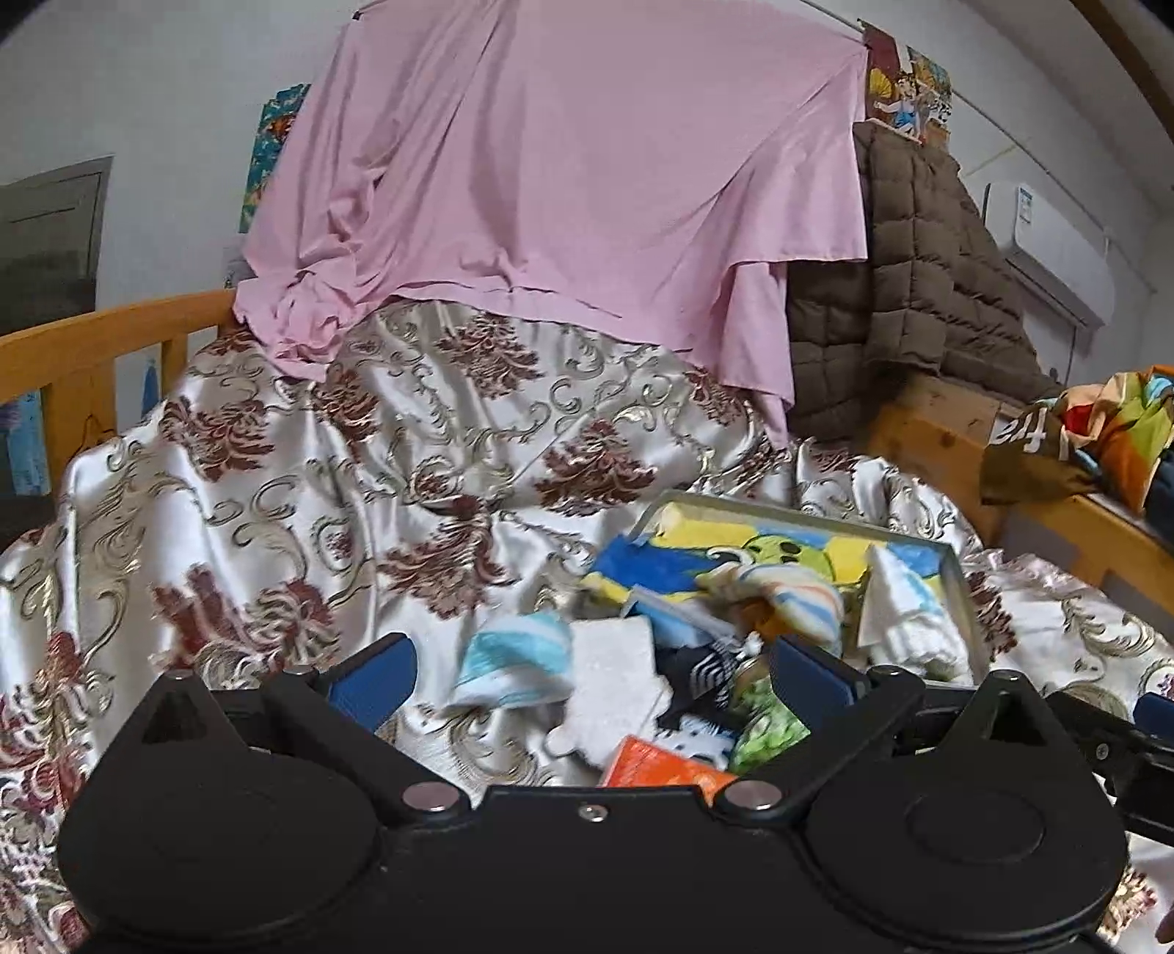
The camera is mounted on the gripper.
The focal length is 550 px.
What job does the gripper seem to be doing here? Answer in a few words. Sorting small cloth items into a tray
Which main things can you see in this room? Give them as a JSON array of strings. ["pink sheet", "brown quilted cover", "floral bedspread", "wooden bed frame", "shallow tray", "small cloth items", "air conditioner", "door", "black gripper"]
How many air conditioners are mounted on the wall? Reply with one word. One
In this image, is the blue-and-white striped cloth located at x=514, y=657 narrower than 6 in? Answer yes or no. Yes
